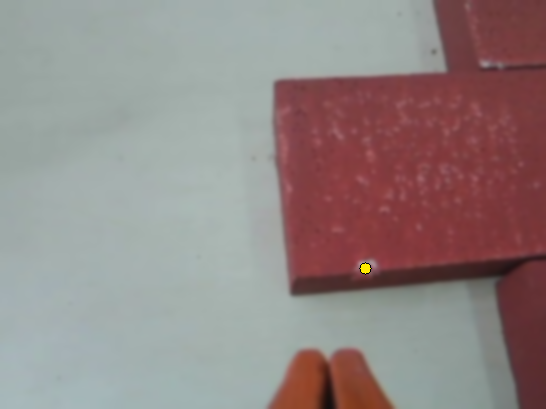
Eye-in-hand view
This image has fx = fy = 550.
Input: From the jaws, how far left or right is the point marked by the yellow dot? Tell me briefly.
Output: Probably 22 mm to the right.
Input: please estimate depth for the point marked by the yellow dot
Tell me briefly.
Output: 297 mm.
